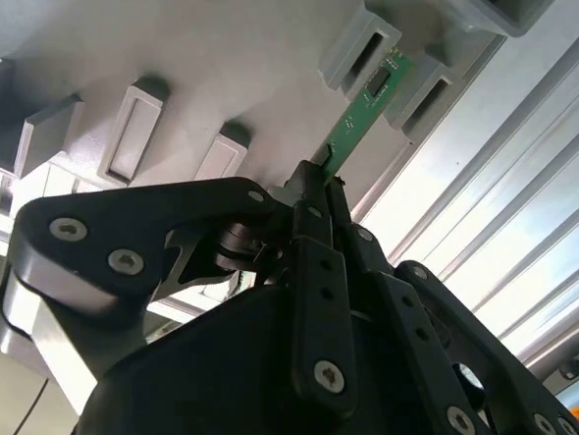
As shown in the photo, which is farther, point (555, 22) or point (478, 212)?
point (478, 212)

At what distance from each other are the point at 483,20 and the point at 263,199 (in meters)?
0.11

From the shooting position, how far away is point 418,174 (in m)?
0.23

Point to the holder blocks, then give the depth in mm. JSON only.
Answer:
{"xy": [360, 50], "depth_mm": 164}

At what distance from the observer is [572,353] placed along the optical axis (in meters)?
0.30

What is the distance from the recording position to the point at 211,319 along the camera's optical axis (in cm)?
7.6

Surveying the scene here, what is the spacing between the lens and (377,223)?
0.806ft

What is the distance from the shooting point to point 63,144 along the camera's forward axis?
0.689ft

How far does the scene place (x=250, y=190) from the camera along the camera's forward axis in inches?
4.73

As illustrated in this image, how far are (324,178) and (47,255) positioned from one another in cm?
10.6

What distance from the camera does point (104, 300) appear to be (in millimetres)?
69

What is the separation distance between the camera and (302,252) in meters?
0.10

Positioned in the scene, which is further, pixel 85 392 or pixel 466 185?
pixel 466 185

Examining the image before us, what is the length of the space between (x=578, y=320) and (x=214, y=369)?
1.066 feet

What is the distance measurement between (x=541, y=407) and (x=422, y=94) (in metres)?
0.13

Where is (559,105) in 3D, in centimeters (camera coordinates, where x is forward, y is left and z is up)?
(20.2, -14.3, 5.9)

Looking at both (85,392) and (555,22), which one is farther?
(555,22)

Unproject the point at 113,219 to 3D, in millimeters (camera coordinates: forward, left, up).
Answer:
(83, 38, 0)
